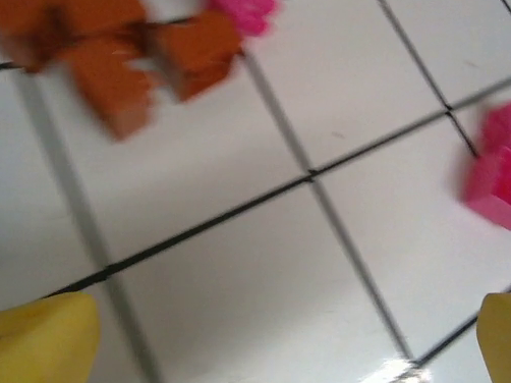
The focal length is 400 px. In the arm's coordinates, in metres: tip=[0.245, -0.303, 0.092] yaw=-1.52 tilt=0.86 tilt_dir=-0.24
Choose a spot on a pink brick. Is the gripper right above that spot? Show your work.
Pink brick: pixel (505, 186)
Spot straight below the gripper: (223, 314)
Error right in the picture ≈ 0.135 m
Error up in the picture ≈ 0.060 m
Picture right, in the arm's axes = (cos(yaw), sin(yaw)) = (cos(-1.52), sin(-1.52)) = (0.051, -0.999)
Picture up, in the arm's axes = (-sin(yaw), cos(yaw)) = (0.999, 0.051)
Move = error right × picture right + error up × picture up = 0.135 × (0.051, -0.999) + 0.060 × (0.999, 0.051) = (0.067, -0.132) m
Goal = tip + move = (0.245, -0.303) + (0.067, -0.132) = (0.312, -0.435) m
Distance to move = √(0.067² + (-0.132)²) = 0.148 m
Lined up (within 0.02 m)? 0.148 ≥ 0.02, so no
